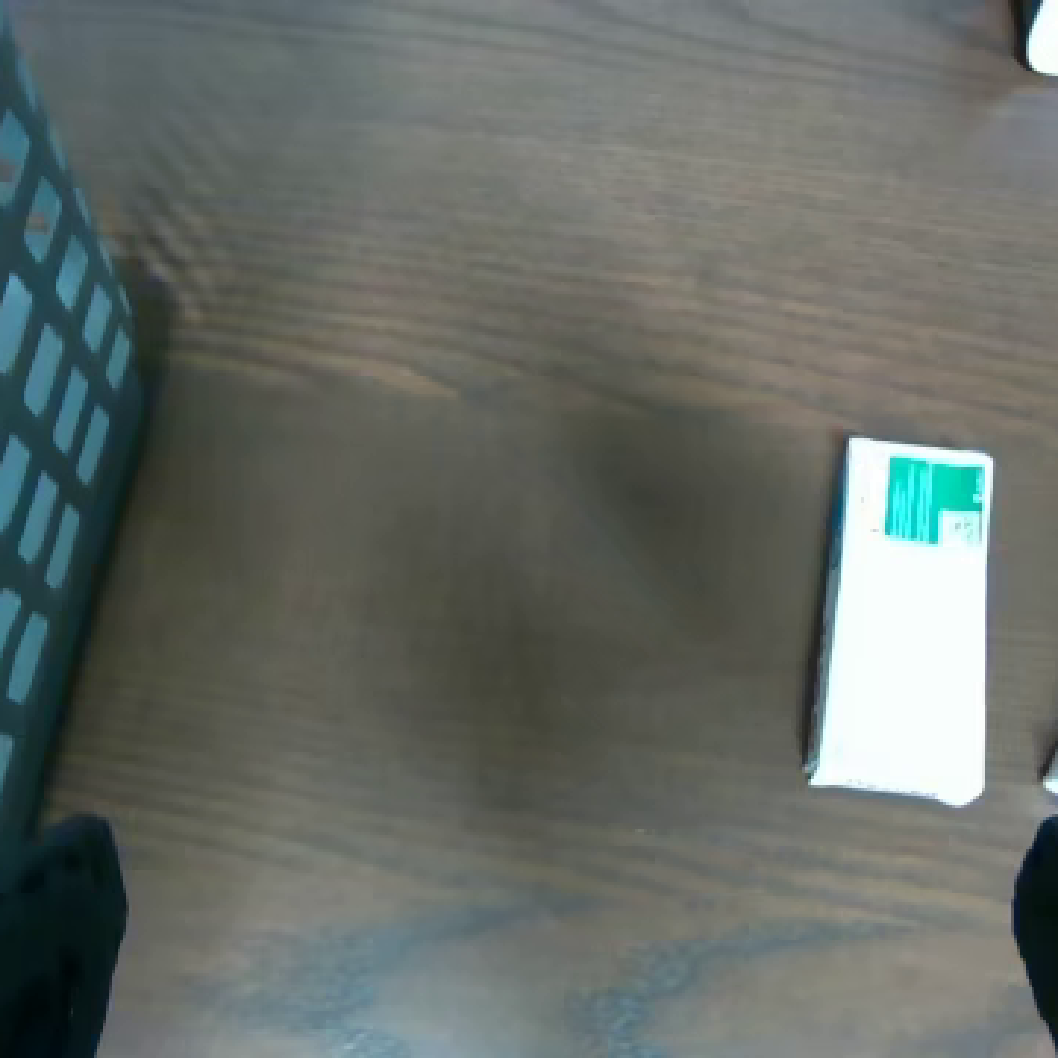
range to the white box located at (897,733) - 30.2cm
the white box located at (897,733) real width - 5.1cm
